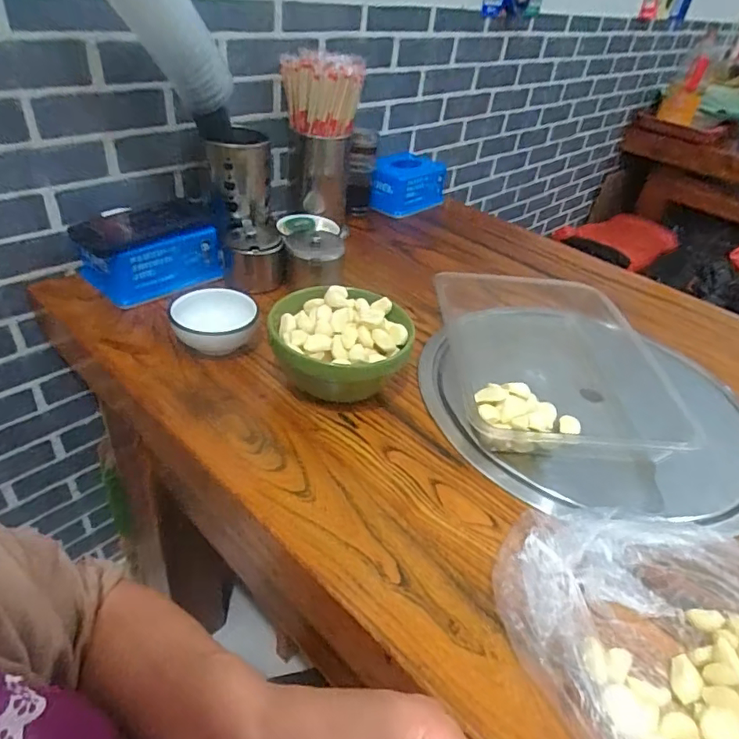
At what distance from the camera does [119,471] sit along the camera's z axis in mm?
912

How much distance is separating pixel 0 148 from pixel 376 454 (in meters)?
0.542

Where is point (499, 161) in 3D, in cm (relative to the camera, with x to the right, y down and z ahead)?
(35.1, -56.2, 146.3)

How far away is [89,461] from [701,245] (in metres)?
2.295

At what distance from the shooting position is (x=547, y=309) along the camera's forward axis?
745 mm

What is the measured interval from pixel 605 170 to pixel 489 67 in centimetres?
107.9

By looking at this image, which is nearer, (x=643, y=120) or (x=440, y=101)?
(x=440, y=101)

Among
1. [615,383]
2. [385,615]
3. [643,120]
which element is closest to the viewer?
[385,615]

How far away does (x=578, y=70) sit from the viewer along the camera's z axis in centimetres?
157.1

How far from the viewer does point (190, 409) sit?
52.2 cm

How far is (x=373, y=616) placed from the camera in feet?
1.258

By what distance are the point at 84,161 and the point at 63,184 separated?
38mm

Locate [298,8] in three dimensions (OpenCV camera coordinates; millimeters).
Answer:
(-104, -519, 777)

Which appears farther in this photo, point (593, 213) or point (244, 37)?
point (593, 213)

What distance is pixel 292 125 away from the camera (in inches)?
33.20

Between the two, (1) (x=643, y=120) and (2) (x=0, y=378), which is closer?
(2) (x=0, y=378)

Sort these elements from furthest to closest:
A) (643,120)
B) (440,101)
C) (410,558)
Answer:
(643,120), (440,101), (410,558)

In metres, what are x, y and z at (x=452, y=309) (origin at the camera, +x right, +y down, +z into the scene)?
(0.119, -0.086, 0.766)

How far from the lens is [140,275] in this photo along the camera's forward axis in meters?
0.646

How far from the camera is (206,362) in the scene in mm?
585

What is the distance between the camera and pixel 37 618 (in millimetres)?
259

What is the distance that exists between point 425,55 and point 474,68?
0.182 metres

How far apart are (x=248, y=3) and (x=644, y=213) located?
1.945 meters
